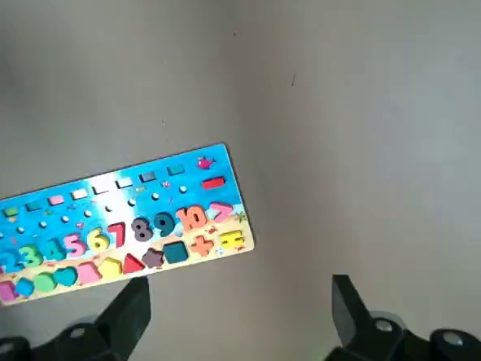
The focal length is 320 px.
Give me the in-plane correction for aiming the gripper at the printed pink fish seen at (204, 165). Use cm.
7.5 cm to the left; 2.1 cm up
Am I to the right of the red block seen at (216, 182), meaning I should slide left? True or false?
True
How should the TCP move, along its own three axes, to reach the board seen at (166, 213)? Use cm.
13.8 cm to the left; 5.6 cm down; 32.5 cm forward
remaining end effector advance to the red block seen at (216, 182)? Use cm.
31.8 cm
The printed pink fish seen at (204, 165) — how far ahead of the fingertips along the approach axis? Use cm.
31.4 cm
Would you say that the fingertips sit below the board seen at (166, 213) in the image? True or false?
True
